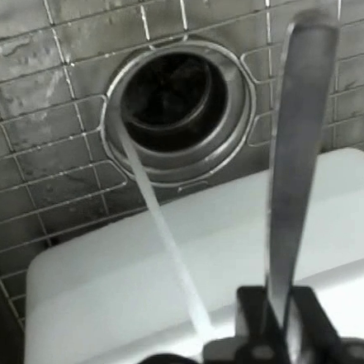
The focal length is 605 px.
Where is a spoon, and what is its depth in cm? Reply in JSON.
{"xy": [298, 145], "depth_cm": 14.4}
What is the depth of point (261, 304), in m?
0.15
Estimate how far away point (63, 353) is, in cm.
38.0
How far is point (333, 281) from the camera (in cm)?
35.0
